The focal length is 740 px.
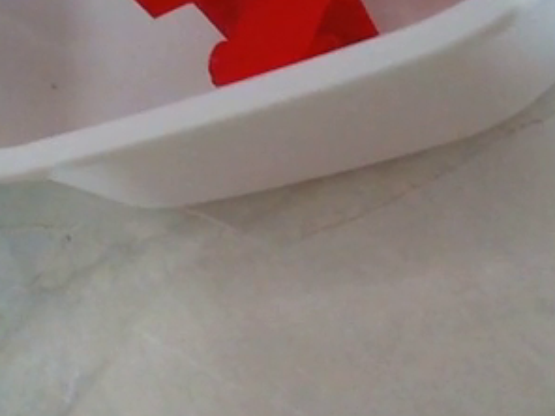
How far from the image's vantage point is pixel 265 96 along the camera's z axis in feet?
0.378

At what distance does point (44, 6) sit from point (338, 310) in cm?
12.2

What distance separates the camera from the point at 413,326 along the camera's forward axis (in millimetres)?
162

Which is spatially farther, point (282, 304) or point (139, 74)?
point (139, 74)

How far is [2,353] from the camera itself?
0.206m

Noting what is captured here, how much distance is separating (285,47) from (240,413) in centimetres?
8.4

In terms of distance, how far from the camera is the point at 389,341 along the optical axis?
0.535 ft

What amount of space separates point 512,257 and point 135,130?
85 mm

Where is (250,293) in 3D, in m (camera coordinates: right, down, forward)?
(-0.007, 0.021, 0.180)

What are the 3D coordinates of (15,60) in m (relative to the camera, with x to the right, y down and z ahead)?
(-0.068, -0.038, 0.197)

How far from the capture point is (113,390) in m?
0.188

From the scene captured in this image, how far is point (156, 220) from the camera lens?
19.8 cm

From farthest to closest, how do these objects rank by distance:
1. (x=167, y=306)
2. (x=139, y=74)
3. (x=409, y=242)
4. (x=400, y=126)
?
(x=139, y=74) > (x=167, y=306) > (x=409, y=242) > (x=400, y=126)

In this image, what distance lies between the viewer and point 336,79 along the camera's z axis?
0.365ft

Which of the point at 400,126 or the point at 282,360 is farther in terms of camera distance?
the point at 282,360

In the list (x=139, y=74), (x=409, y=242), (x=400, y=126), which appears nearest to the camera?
(x=400, y=126)

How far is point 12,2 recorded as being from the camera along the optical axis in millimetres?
202

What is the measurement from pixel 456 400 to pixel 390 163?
0.057m

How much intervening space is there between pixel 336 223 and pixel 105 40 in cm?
9.1

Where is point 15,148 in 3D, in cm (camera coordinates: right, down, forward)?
(-4.7, -1.0, 13.4)

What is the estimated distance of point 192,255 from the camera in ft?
0.624

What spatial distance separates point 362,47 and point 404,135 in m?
0.041

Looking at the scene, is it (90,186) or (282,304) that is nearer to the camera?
(90,186)
